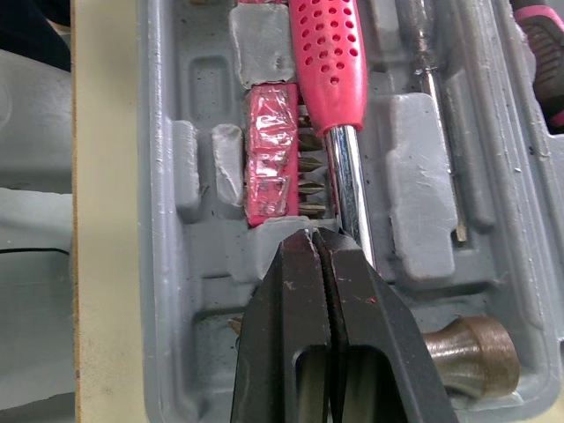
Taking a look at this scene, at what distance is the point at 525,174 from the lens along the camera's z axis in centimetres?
11.1

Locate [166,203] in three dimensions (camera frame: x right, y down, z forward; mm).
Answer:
(-39, -2, 109)

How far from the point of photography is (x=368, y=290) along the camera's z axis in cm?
6.7

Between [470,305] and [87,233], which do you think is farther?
[87,233]

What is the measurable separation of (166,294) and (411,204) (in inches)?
3.23

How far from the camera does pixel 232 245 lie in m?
0.11

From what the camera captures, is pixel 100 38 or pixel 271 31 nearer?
pixel 271 31

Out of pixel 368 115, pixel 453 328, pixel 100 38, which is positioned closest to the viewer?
pixel 453 328

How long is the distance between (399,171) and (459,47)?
4.8 centimetres

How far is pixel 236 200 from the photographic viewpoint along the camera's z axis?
0.358 ft

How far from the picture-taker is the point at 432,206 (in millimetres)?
112

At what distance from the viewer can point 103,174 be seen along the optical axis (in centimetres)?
13.6

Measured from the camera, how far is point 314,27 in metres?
0.12

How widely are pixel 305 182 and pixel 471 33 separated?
7.6 centimetres

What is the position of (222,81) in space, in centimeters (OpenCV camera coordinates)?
(-2.4, -4.8, 12.9)

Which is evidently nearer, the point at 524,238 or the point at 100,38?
the point at 524,238

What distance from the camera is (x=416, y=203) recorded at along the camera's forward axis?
0.11 meters

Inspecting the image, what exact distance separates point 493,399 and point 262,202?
0.09 meters

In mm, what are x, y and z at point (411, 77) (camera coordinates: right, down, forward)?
(45, -47, 124)

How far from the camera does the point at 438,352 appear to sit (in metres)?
0.10

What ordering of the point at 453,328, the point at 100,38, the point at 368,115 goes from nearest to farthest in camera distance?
the point at 453,328
the point at 368,115
the point at 100,38

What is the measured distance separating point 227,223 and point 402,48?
0.293ft

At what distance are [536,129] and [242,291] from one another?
109mm
